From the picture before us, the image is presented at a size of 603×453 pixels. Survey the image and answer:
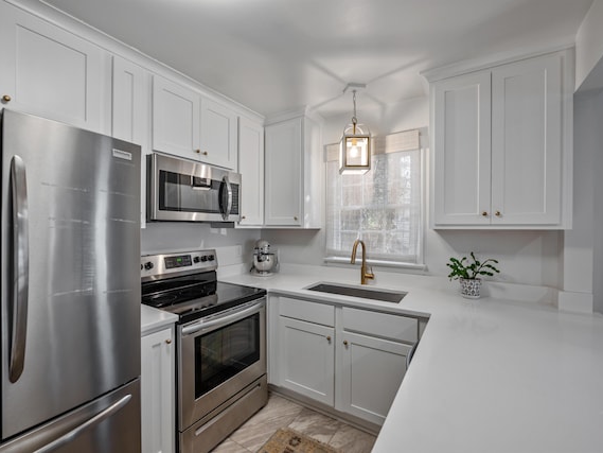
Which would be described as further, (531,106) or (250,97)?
(250,97)

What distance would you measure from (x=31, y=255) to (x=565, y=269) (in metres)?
2.60

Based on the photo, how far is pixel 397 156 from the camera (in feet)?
7.96

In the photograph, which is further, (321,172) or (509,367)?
(321,172)

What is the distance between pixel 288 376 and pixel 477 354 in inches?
58.2

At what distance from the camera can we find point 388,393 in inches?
71.3

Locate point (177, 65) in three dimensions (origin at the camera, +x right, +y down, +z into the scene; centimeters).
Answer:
(-80, -104, 182)

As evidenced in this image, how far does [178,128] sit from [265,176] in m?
0.97

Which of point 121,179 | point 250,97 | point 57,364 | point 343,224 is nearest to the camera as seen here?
point 57,364

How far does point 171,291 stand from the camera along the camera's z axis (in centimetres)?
210

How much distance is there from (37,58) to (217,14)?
85 cm

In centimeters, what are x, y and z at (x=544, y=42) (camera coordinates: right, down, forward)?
(134, -102, 163)

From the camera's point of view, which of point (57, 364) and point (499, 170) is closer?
point (57, 364)

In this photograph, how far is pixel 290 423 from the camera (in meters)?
2.02

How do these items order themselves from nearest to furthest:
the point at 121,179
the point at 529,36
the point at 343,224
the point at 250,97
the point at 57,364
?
the point at 57,364, the point at 121,179, the point at 529,36, the point at 250,97, the point at 343,224

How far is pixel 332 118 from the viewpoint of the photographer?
276 centimetres

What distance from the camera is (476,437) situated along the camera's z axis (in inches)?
26.3

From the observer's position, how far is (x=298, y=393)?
218 centimetres

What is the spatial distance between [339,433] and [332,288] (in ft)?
3.39

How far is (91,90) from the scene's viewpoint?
1.46 m

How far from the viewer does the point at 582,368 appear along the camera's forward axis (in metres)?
1.03

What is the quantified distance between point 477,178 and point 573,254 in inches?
26.7

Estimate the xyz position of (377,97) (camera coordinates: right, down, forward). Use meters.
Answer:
(0.61, -1.04, 2.32)
